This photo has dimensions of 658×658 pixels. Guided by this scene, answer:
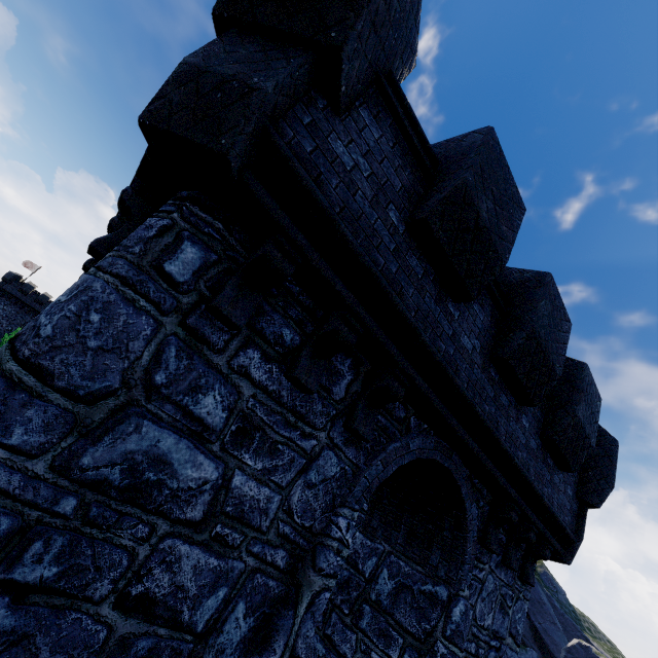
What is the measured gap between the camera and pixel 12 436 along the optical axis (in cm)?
204

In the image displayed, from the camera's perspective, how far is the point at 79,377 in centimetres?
226

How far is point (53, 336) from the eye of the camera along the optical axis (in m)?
2.25

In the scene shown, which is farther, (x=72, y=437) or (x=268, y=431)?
(x=268, y=431)

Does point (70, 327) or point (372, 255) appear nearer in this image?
point (70, 327)

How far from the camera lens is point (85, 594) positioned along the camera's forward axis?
2.24m

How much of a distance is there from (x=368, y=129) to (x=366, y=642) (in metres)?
7.44

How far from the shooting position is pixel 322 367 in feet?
11.3

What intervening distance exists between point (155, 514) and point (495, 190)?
4.91 metres

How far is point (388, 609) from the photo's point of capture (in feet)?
18.0

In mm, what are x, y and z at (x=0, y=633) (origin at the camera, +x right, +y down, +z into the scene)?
(-1979, 1837, 1982)

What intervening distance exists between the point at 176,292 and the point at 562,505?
8.46 m

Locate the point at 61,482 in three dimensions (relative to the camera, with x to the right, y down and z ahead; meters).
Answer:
(-1.77, 1.02, 2.18)

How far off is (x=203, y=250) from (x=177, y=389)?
3.86ft

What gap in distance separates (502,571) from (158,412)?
6.95 meters

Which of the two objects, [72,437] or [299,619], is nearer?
[72,437]

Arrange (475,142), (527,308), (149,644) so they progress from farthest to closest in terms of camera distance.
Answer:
(527,308)
(475,142)
(149,644)

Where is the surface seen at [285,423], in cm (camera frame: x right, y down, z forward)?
(-44, 94, 328)

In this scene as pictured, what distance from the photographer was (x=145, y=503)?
2.48m

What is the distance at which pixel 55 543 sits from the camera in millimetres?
2150

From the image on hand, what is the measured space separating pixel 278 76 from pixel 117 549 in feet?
12.3

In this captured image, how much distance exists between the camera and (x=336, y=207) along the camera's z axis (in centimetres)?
314

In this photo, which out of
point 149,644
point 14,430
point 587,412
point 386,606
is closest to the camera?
point 14,430
